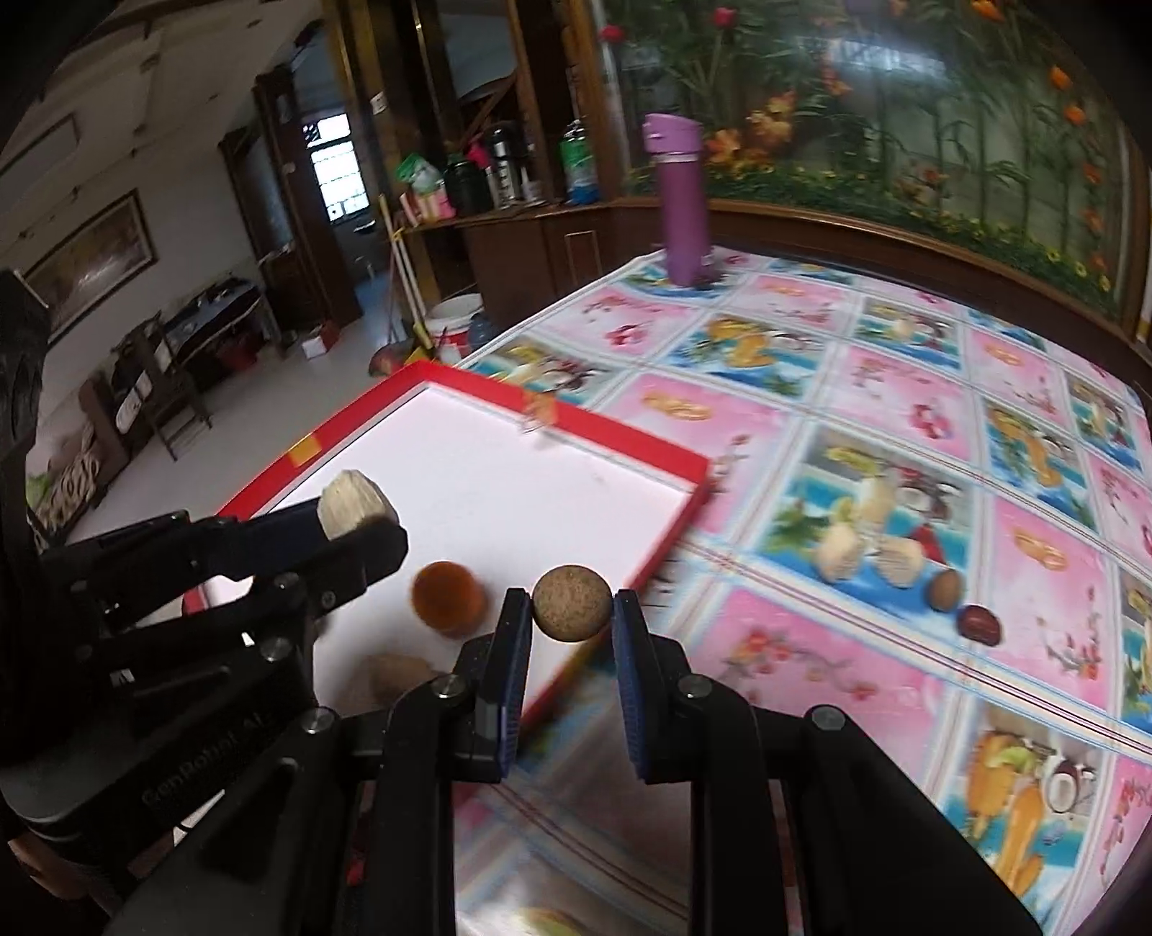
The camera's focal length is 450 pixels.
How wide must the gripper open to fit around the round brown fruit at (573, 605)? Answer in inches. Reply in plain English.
The round brown fruit at (573, 605) has a width of 0.8 in.
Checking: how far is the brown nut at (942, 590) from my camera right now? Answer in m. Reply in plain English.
From the viewpoint of this photo, the brown nut at (942, 590) is 0.151 m away.
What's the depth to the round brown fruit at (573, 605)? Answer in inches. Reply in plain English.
From the lens, the round brown fruit at (573, 605) is about 4.4 in away.
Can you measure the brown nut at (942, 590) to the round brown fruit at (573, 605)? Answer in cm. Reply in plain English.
Between the brown nut at (942, 590) and the round brown fruit at (573, 605), the distance is 18.1 cm.
